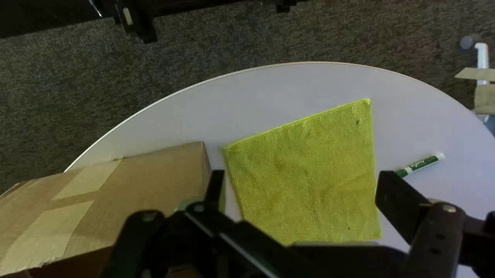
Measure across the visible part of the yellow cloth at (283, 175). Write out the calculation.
Actual size: about 31.6 cm
Edges: (231, 180), (373, 169)
Apparent size = sqrt((373 - 231)^2 + (180 - 169)^2) = 142 px
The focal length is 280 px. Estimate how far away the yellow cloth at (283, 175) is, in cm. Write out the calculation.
Depth = focal length * actual size / apparent size = 280 * 31.6 / 142 = 62.3 cm
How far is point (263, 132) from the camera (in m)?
0.565
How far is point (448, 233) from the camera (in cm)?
9.3
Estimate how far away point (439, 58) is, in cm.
144.5
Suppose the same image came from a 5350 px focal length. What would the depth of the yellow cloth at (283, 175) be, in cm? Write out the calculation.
Depth = focal length * actual size / apparent size = 5350 * 31.6 / 142 = 1190.6 cm
